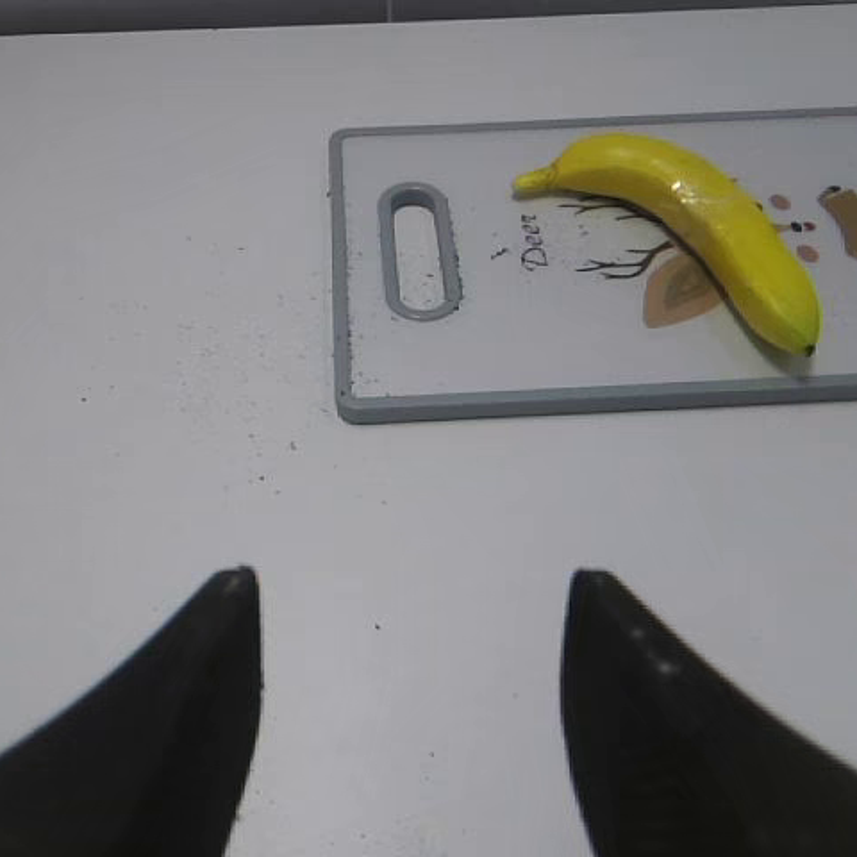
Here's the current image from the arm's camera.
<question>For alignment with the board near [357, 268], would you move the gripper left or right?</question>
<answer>left</answer>
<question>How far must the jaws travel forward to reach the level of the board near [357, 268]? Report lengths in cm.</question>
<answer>37.1</answer>
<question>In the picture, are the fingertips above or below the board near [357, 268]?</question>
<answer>below</answer>
